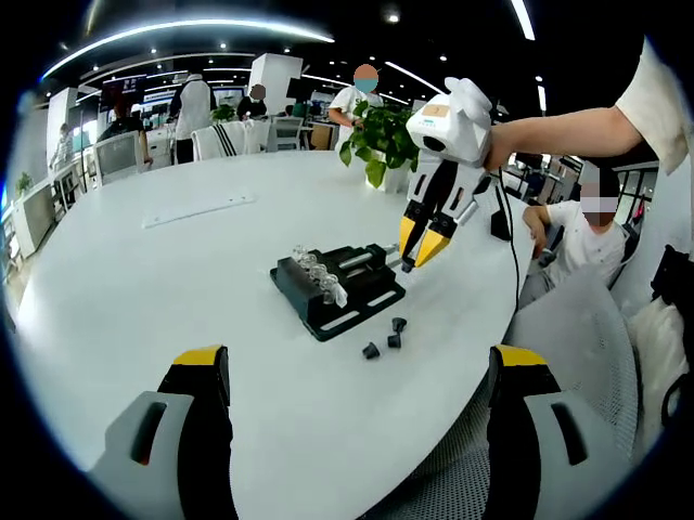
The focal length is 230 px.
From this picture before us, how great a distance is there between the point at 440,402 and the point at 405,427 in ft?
0.164

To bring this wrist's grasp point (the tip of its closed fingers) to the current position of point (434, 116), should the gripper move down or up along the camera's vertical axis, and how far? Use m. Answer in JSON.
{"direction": "up", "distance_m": 0.178}

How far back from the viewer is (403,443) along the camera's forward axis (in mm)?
151

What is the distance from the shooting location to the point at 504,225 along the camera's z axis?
577mm

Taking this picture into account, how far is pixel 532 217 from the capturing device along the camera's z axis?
748mm

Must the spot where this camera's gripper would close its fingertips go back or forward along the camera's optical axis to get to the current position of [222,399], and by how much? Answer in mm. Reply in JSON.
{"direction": "back", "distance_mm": 50}

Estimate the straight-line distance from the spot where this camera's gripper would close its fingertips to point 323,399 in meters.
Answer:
0.110

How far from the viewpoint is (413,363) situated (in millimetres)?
232

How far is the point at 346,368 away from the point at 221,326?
151 millimetres

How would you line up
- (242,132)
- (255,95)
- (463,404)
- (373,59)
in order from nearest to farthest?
(463,404), (242,132), (255,95), (373,59)

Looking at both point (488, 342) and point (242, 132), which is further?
point (242, 132)

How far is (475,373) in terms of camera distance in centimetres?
22.4

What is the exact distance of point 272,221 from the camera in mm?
451

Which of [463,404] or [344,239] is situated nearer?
[463,404]

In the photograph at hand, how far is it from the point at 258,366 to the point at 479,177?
29.4 centimetres

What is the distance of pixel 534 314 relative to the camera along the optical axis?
0.276 m

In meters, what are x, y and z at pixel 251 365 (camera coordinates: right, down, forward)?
(-0.106, 0.116, 0.195)

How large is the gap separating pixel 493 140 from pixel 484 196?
38.40 inches

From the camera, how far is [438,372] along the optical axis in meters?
0.224

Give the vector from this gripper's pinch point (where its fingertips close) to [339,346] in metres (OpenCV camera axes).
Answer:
(-0.020, 0.046, 0.124)

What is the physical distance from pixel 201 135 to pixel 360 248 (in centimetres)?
103.2

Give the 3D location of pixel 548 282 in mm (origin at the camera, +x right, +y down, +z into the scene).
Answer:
(949, 147, 819)

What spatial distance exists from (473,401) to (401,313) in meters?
0.154

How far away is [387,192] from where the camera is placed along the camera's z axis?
726 mm

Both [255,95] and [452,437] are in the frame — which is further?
[255,95]

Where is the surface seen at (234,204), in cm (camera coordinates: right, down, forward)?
(-29.1, -11.7, 49.3)

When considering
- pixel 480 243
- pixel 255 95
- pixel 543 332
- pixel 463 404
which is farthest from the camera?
pixel 255 95
